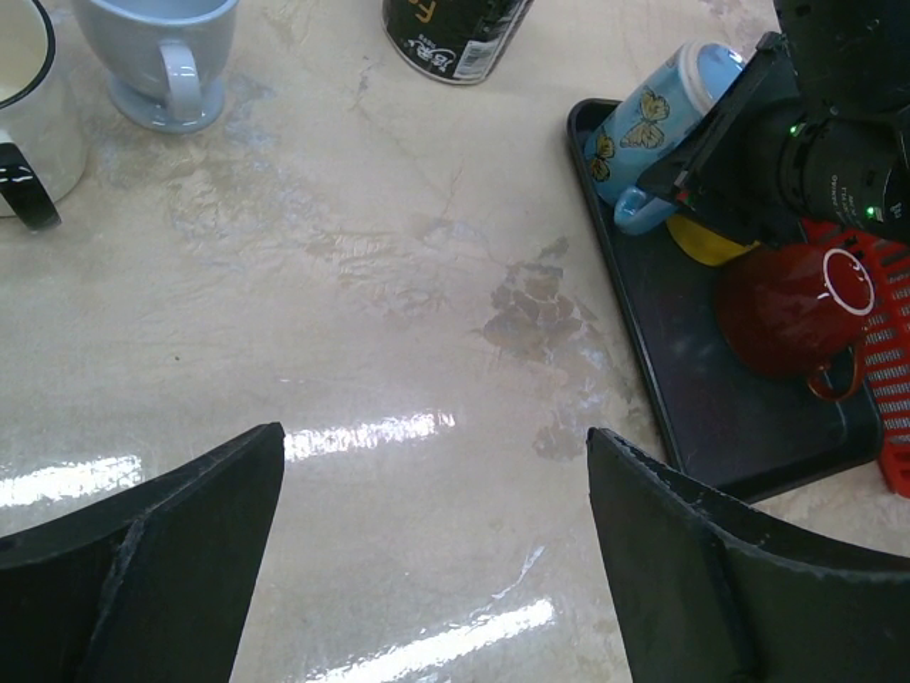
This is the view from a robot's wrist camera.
Scanning the picture right to left like Arabic text, which would you reach first, the deeper blue handle at <640, 212> or the dark can at <457, 41>? -> the deeper blue handle
If the image were displayed upside down on a monitor, which of the deeper blue handle at <640, 212> or the dark can at <457, 41> would a viewer see further up the screen? -> the deeper blue handle
If someone wants to set a spoon beside the deeper blue handle at <640, 212> on the side opposite the gripper, which side, left or right, in the camera's view should they use? -> right
To move the dark can at <457, 41> onto the spot of the mug at <794, 305> by the shortest path, which way does it go in the image, left or right? -> right
If the robot's leftward approach in the camera view was meant to end in line with the mug at <794, 305>, which error did it make, stopped short or overshot? -> overshot
Which of the mug at <794, 305> or the dark can at <457, 41> leaves more empty space between itself and the top of the image? -> the mug
